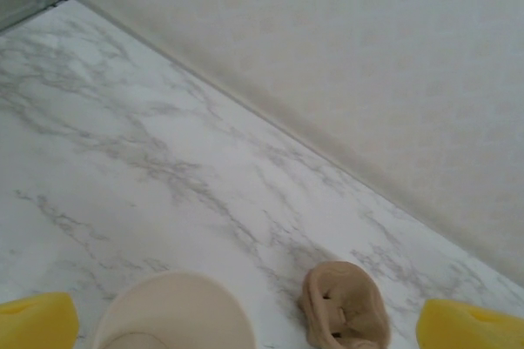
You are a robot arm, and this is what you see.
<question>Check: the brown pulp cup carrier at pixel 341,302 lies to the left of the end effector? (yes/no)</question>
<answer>no</answer>
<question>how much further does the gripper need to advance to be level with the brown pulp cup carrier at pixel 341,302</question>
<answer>Still 24.9 cm.</answer>
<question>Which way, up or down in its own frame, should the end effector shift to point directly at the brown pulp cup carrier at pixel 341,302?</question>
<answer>It's down.</answer>
